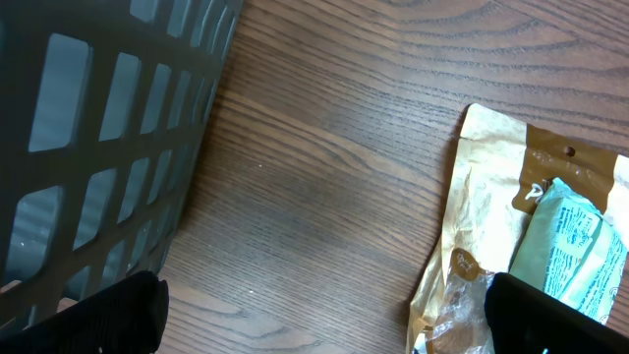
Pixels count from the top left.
Is the tan snack bag @ x=514, y=155 neither right of the centre nor in the exact middle of the photo? Answer: No
If this photo were rotated a quarter turn clockwise, which part would the grey basket @ x=132, y=124 end up in, top or bottom? Answer: Top
Would shoving the tan snack bag @ x=514, y=155 rightward bring it closer to the middle of the picture? Answer: No
Measuring sideways from the teal packet @ x=571, y=256, which edge of the frame, right or left, could a ruler reach in the shortest distance? Answer: Right
